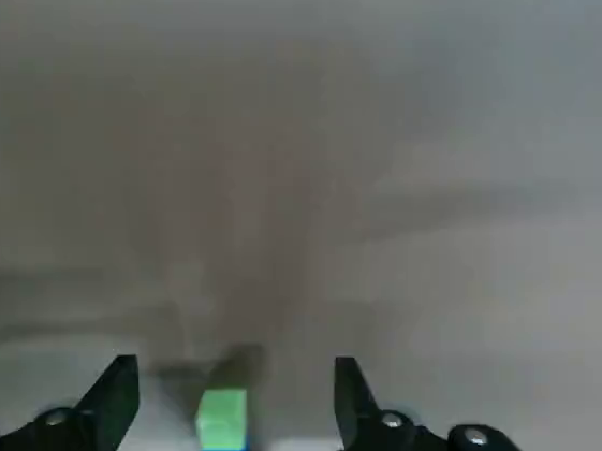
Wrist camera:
> how should the end effector move to reach the green cube located at (222,417), relative to itself
You'd move 0.8 cm to the left, 3.0 cm down and 1.8 cm forward.
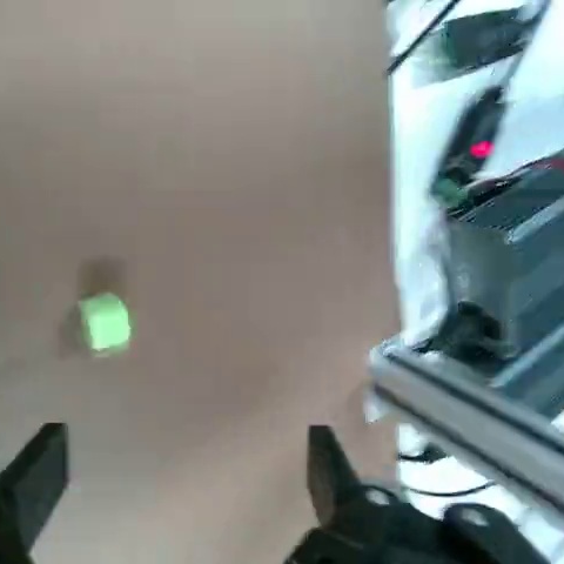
> how should the end effector move to reach the green cube located at (105,323), relative to itself
You'd move 5.1 cm to the left, 2.1 cm up and 8.6 cm forward.
